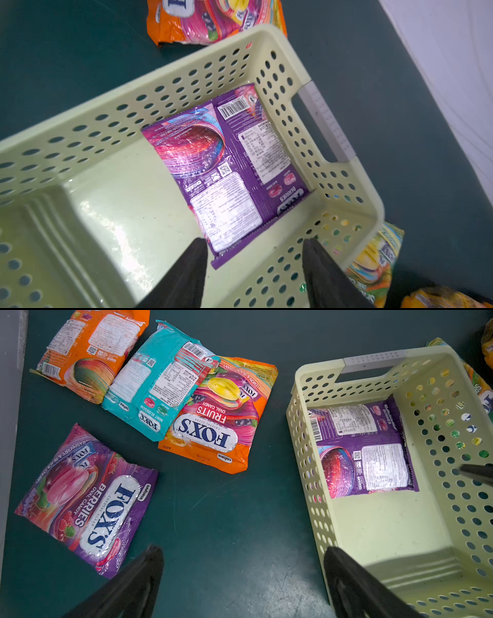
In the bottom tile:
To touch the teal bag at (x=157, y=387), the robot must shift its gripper 127mm to the left, 61mm up and 208mm forward.
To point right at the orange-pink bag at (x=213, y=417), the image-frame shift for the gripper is up.
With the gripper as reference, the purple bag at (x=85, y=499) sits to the left.
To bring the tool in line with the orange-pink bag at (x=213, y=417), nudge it left.
